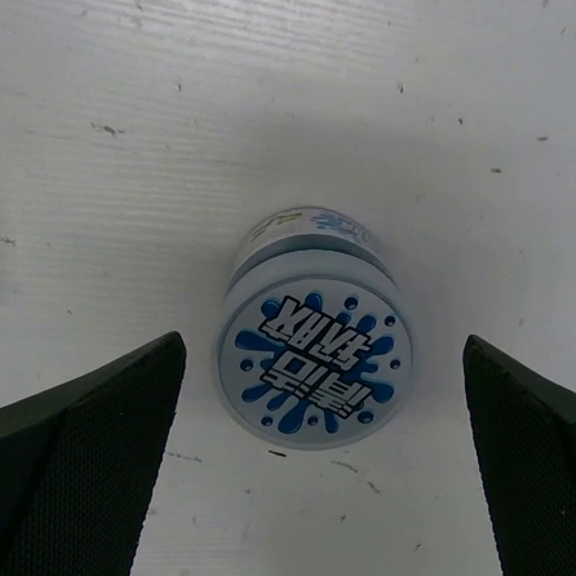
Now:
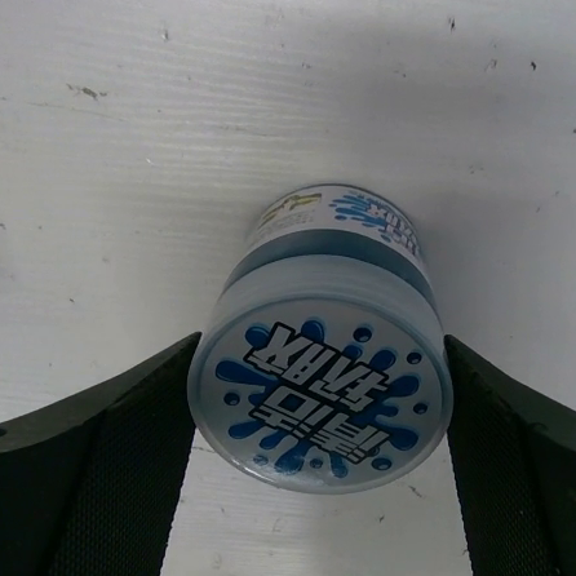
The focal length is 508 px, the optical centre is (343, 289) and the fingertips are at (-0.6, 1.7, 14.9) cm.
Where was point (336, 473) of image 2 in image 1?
[328, 429]
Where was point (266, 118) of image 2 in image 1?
[256, 155]
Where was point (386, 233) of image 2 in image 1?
[357, 239]
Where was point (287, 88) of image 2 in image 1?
[274, 132]
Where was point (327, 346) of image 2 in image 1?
[324, 314]
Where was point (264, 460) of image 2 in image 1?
[269, 421]
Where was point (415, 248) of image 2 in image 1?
[378, 253]
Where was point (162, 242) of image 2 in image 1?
[160, 257]
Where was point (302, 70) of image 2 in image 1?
[287, 118]
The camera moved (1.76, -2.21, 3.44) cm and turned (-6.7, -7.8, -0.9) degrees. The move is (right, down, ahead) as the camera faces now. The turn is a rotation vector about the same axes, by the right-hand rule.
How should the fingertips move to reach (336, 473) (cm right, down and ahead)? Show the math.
Same point in image 1: (328, 429)
Lens distortion: small
Corrected for the turn = (328, 429) rotated by (6.7, 7.8, 0.9) degrees = (395, 368)
Shift in y = 368 - 473 = -105 px
Pixels from centre = 368 - 289 = 79 px
Depth = (focal length * move down - pixels from centre * move ahead) / shift = (508 * (-2.21) - 79 * 3.44) / (-105) = (-1122.68 - 271.76) / (-105) = -1394.44 / (-105) = 13.3 cm
Right of the camera = (x - centre x) * depth / focal length = (336 - 343) * 13.3 / 508 = -0.2 cm
Down from the camera = (y - centre y) * depth / focal length = (473 - 289) * 13.3 / 508 = 4.8 cm
Offset = (right, down, depth) - fingertips = (-0.2, 4.8, 13.3) - (-0.6, 1.7, 14.9) = (0.4, 3.1, -1.6) cm
Between the fingers? maybe
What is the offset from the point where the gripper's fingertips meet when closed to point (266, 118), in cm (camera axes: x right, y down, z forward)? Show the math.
Same point in image 1: (256, 155)
Lens distortion: small
Corrected for the turn = (256, 155) rotated by (6.7, 7.8, 0.9) degrees = (327, 91)
Shift in x = 327 - 266 = 61 px
Pixels from centre = 327 - 343 = -16 px
Depth = (focal length * move right - pixels from centre * move ahead) / shift = (508 * 1.76 - (-16) * 3.44) / 61 = (894.08 - (-55.04)) / 61 = 949.12 / 61 = 15.6 cm
Right of the camera = (x - centre x) * depth / focal length = (266 - 343) * 15.6 / 508 = -2.4 cm
Down from the camera = (y - centre y) * depth / focal length = (118 - 289) * 15.6 / 508 = -5.3 cm
Offset = (right, down, depth) - fingertips = (-2.4, -5.3, 15.6) - (-0.6, 1.7, 14.9) = (-1.8, -7.0, 0.7) cm
Between the fingers? no
